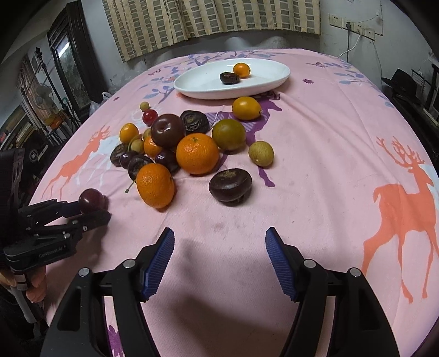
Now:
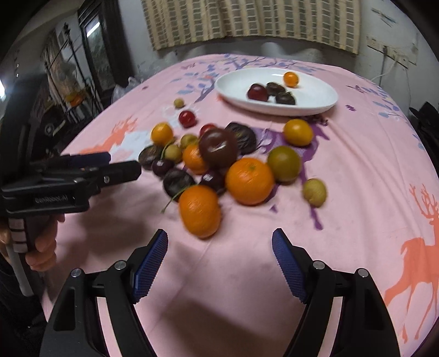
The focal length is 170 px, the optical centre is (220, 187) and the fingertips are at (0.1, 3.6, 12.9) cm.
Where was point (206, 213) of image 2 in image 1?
[156, 183]
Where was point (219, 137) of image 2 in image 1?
[166, 120]
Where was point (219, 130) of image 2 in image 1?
[166, 116]
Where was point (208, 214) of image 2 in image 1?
[158, 184]
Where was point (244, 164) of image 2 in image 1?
[188, 139]
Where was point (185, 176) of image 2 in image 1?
[144, 161]
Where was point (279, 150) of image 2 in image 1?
[222, 123]
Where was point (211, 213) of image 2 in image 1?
[162, 183]
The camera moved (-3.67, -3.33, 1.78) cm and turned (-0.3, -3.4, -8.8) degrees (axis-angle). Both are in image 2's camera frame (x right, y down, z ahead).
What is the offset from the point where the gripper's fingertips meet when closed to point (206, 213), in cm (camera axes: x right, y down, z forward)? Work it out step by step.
Same point in image 1: (156, 183)
Lens distortion: small
Corrected for the turn = (156, 183) rotated by (0.3, 3.4, 8.8) degrees = (169, 173)
Shift in y = 173 - 213 = -40 px
Pixels from centre = 173 - 187 = -14 px
Depth = (focal length · move down - pixels from centre · move ahead) / shift = (170 · (-3.33) - (-14) · 1.78) / (-40) = (-566.1 - (-24.92)) / (-40) = -541.18 / (-40) = 13.5 cm
Right of the camera = (x - centre x) · depth / focal length = (206 - 220) · 13.5 / 170 = -1.1 cm
Down from the camera = (y - centre y) · depth / focal length = (213 - 187) · 13.5 / 170 = 2.1 cm
From the fingertips = (right, down, depth) - fingertips = (-1.1, 2.1, 13.5) - (0.1, 3.6, 12.9) = (-1.2, -1.5, 0.6) cm
Would closing now pinch that exact spot? maybe
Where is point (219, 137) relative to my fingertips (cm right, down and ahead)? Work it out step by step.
Same point in image 1: (166, 120)
Lens distortion: too large to triangulate
Depth ≈ 15.0 cm
Right of the camera ≈ 0.0 cm
Down from the camera ≈ -4.6 cm
From the fingertips = (right, down, depth) - fingertips = (0.0, -4.6, 15.0) - (0.1, 3.6, 12.9) = (-0.1, -8.2, 2.1) cm
Would closing now pinch that exact spot? no
